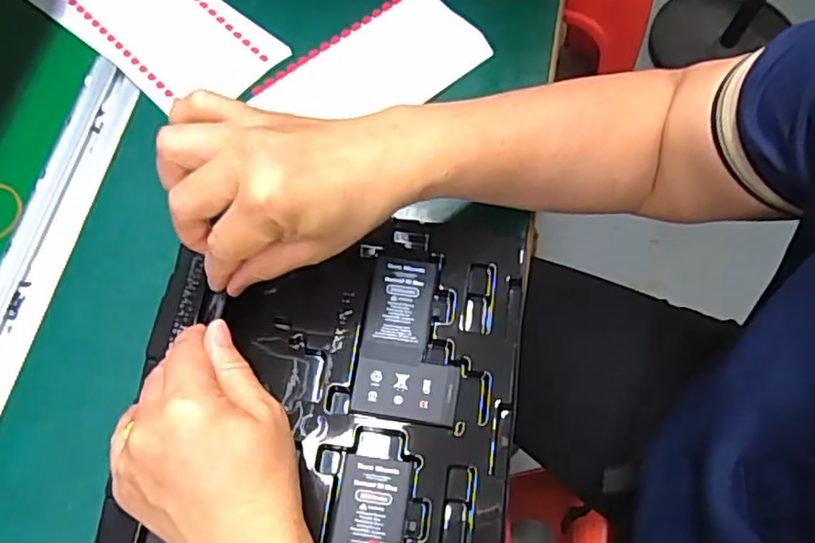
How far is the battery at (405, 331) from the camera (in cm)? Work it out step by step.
Opposite edges: (424, 261), (402, 421)
Real size ≈ 9.9 cm
Size in pixels = sqrt((424 - 402)^2 + (421 - 261)^2) = 162 px
Focal length ≈ 630 px
Distance from the camera = focal length * real size / size in pixels = 630 * 9.9 / 162 = 38.5 cm
